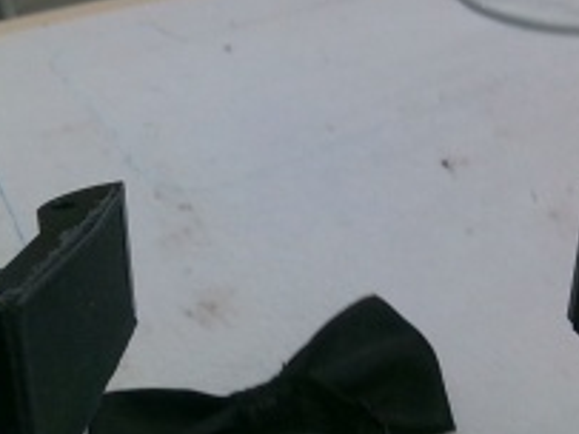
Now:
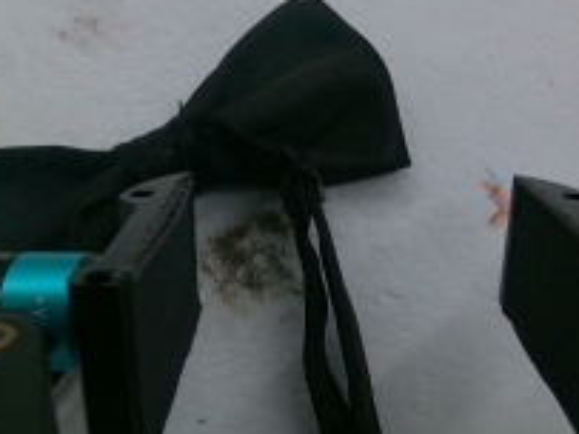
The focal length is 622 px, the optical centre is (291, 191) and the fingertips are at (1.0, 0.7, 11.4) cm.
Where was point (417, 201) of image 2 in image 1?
out of view
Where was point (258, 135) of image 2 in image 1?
[340, 392]
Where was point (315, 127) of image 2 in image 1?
[381, 392]
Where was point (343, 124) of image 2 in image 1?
[403, 392]
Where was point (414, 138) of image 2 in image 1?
[459, 411]
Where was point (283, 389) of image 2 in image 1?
out of view
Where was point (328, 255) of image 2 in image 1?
out of view
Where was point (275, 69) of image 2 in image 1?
[350, 347]
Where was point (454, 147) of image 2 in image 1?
[491, 419]
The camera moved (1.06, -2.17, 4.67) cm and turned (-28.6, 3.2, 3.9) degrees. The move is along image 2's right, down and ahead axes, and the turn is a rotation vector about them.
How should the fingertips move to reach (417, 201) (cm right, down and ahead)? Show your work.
In image 1: out of view, so can't triangulate
Estimated depth ≈ 13.9 cm
Right of the camera = (x - centre x) · depth / focal length = (417 - 291) · 13.9 / 622 = 2.8 cm
Down from the camera = (y - centre y) · depth / focal length = (201 - 191) · 13.9 / 622 = 0.2 cm
From the fingertips = (right, down, depth) - fingertips = (2.8, 0.2, 13.9) - (1.0, 0.7, 11.4) = (1.8, -0.5, 2.5) cm
Between the fingers? no
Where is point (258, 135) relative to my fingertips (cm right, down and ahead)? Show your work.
In image 1: (340, 392)
Lens distortion: small
With the camera's turn undone = (340, 392) rotated by (28.6, -3.2, -3.9) degrees = (306, 71)
Shift in y = 71 - 135 = -64 px
Pixels from centre = 71 - 191 = -120 px
Depth = (focal length · move down - pixels from centre · move ahead) / shift = (622 · (-2.17) - (-120) · 4.67) / (-64) = (-1349.74 - (-560.4)) / (-64) = -789.34 / (-64) = 12.3 cm
Right of the camera = (x - centre x) · depth / focal length = (258 - 291) · 12.3 / 622 = -0.7 cm
Down from the camera = (y - centre y) · depth / focal length = (135 - 191) · 12.3 / 622 = -1.1 cm
From the fingertips = (right, down, depth) - fingertips = (-0.7, -1.1, 12.3) - (1.0, 0.7, 11.4) = (-1.7, -1.8, 0.9) cm
Between the fingers? maybe
